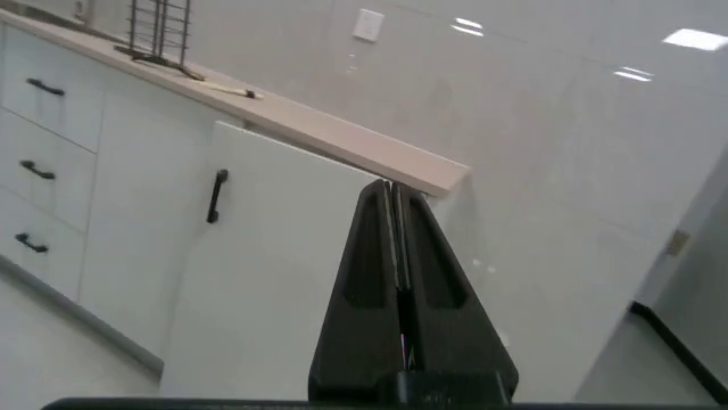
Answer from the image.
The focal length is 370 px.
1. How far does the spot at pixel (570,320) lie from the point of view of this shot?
Roughly 118.9 cm.
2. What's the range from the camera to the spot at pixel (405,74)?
Maybe 122.9 cm.
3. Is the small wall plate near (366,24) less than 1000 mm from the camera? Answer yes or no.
No
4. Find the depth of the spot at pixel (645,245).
About 109.2 cm from the camera.
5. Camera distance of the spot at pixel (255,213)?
Close to 77.7 cm.
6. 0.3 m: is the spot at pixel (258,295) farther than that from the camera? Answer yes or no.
Yes
